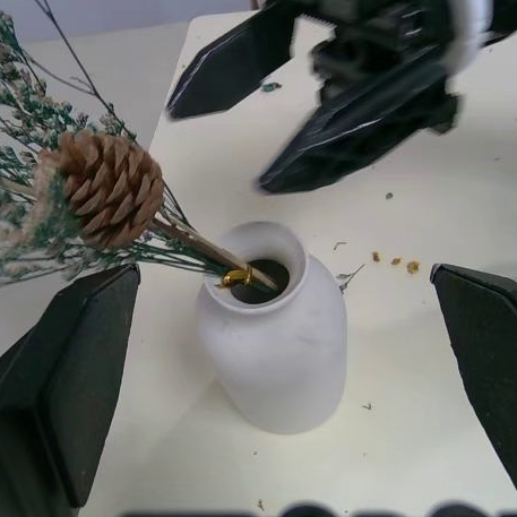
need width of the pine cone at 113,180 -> Approximately 0.028 m
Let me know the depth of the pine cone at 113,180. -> Approximately 0.122 m
